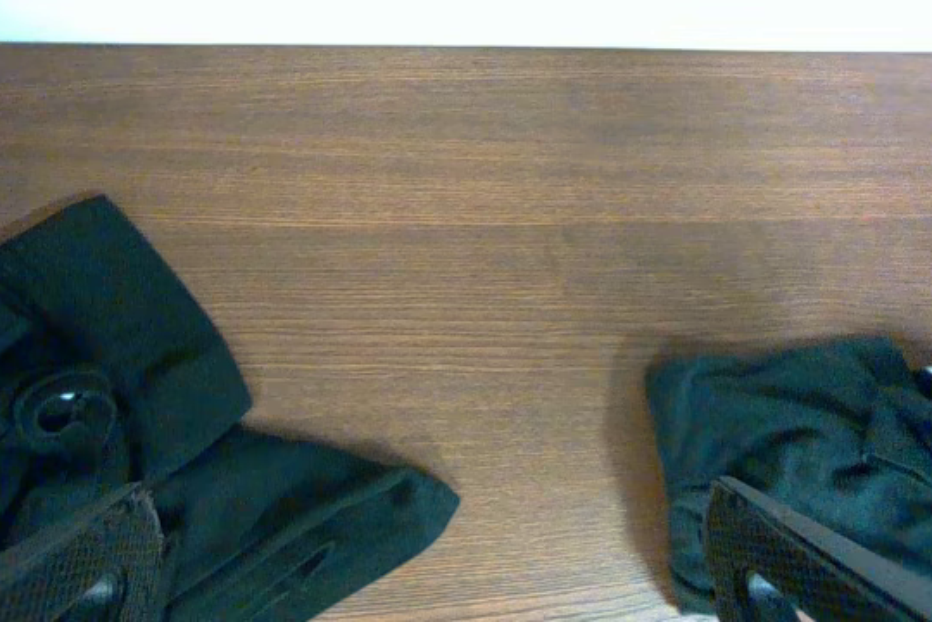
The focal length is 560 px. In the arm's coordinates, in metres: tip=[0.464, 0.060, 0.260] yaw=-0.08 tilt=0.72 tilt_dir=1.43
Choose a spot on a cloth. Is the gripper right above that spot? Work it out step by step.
Cloth: pixel (844, 432)
Where the gripper would land: (407, 476)
Offset right in the image ≈ 0.278 m
Offset up in the image ≈ 0.028 m
Image right, in the arm's axes = (cos(yaw), sin(yaw)) = (cos(-0.08), sin(-0.08)) = (0.997, -0.080)
Image up, in the arm's axes = (-sin(yaw), cos(yaw)) = (0.080, 0.997)
Move = offset right × image right + offset up × image up = 0.278 × (0.997, -0.080) + 0.028 × (0.080, 0.997) = (0.279, 0.006) m
New position = tip + move = (0.464, 0.060) + (0.279, 0.006) = (0.743, 0.066) m
Length of the move = √(0.279² + 0.006²) = 0.279 m
Lined up (within 0.02 m)? 0.279 ≥ 0.02, so no
